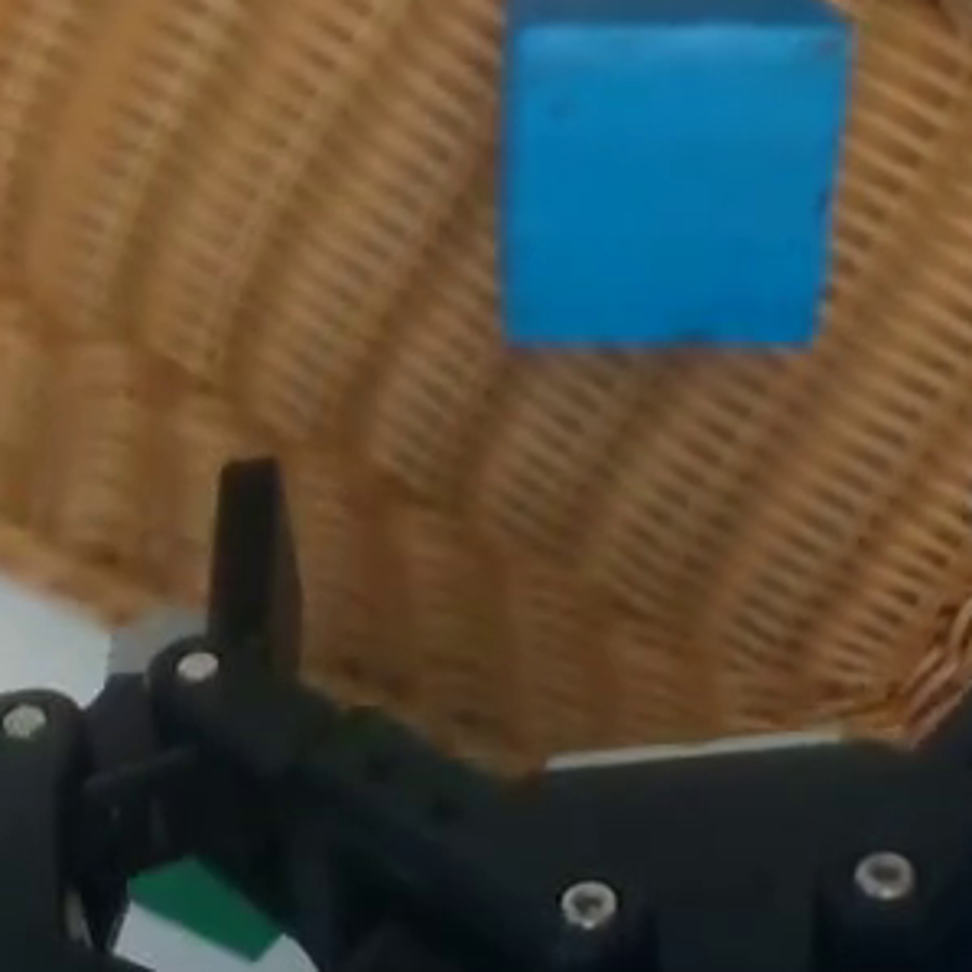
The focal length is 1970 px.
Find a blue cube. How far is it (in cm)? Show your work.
Pixel: (674, 95)
Edge pixels: (505, 155), (837, 162)
Apparent size = sqrt((837 - 505)^2 + (162 - 155)^2) = 332 px
True size ≈ 5.1 cm
Depth = focal length * true size / apparent size = 1970 * 5.1 / 332 = 30.3 cm
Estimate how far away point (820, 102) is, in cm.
30.1
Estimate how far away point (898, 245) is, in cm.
36.7
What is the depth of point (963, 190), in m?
0.362
